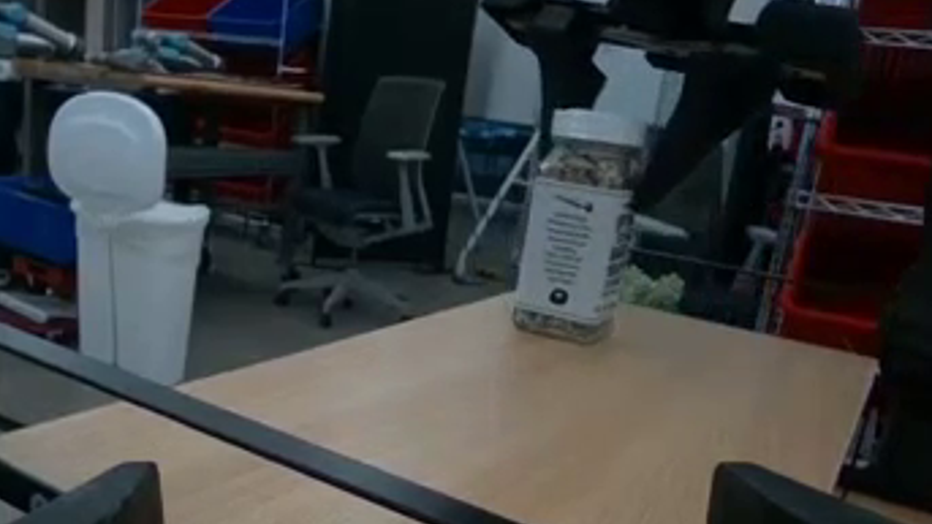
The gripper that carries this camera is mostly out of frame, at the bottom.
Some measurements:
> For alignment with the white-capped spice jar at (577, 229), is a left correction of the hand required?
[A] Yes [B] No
B
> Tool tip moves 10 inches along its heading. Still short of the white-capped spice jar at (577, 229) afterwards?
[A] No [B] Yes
B
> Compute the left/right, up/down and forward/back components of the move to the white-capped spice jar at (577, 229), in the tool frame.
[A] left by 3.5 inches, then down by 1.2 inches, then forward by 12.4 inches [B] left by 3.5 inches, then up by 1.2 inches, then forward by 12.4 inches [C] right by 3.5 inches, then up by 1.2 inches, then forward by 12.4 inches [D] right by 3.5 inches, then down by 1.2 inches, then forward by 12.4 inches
D
